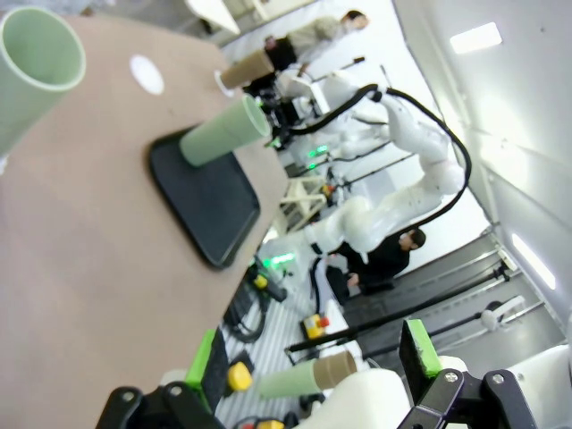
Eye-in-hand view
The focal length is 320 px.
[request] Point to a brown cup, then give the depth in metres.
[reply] (246, 68), 0.92m
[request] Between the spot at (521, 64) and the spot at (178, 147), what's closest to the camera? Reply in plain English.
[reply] The spot at (178, 147) is in front.
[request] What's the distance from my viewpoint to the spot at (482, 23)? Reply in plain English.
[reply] Roughly 2.07m.
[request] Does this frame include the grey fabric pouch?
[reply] no
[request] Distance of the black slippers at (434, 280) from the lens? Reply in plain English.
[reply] This photo doesn't show any black slippers.
